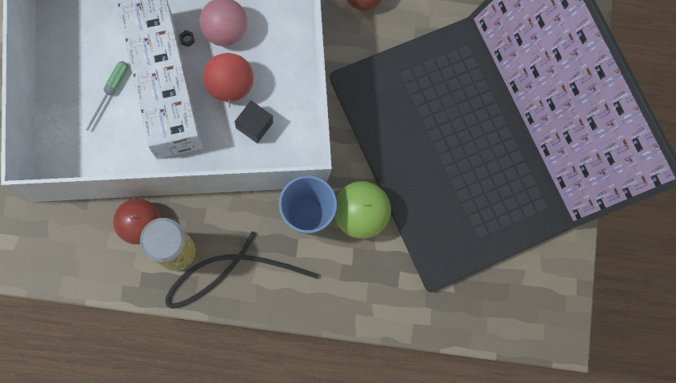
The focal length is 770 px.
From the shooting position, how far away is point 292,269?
3.431 feet

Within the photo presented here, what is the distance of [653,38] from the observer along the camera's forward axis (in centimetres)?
186.2

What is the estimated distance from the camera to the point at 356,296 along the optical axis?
105.2cm

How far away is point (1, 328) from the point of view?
1.616 m

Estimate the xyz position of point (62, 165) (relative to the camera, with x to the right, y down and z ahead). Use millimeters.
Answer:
(-378, -36, 1050)

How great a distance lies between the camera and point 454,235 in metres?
1.067

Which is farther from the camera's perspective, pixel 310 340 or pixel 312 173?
pixel 310 340

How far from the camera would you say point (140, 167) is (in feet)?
3.472

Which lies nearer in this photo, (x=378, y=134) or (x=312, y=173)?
(x=312, y=173)

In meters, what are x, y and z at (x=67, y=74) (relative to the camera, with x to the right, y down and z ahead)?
(-0.379, -0.164, 1.074)

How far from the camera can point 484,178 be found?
3.562 ft

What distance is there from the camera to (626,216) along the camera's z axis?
1.773 metres

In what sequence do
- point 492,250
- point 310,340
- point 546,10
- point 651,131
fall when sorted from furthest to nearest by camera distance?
1. point 310,340
2. point 492,250
3. point 546,10
4. point 651,131

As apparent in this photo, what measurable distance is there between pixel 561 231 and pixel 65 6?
773 millimetres

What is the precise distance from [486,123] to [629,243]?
832mm

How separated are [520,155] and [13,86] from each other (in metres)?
0.689

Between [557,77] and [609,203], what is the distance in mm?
179

